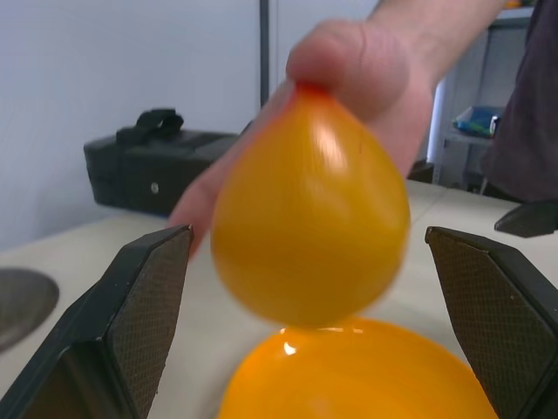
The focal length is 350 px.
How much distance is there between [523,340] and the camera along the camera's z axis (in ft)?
0.206

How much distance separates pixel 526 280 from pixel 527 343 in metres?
0.012

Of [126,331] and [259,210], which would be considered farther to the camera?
[259,210]

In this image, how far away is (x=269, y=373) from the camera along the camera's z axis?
26.4 cm

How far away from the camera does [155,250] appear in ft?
0.251

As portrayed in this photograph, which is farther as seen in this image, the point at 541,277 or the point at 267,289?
the point at 267,289

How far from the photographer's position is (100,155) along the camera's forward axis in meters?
0.542

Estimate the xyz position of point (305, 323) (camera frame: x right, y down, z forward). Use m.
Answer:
(0.007, 0.031, 0.096)

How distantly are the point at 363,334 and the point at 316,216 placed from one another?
0.824ft

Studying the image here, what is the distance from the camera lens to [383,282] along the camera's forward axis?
9.6 centimetres

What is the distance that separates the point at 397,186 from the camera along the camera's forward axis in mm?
96

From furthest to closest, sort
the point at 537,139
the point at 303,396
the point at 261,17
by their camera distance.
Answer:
the point at 261,17 > the point at 537,139 > the point at 303,396

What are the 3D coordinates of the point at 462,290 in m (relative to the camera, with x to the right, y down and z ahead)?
(0.045, 0.020, 0.085)

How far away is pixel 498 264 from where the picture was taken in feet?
0.234

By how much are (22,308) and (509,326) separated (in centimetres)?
40.0

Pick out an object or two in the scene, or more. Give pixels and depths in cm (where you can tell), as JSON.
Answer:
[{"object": "plate", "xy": [357, 370]}, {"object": "fruit", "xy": [310, 219], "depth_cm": 8.5}]

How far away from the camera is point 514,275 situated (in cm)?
6.7

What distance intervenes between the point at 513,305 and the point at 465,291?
18 millimetres
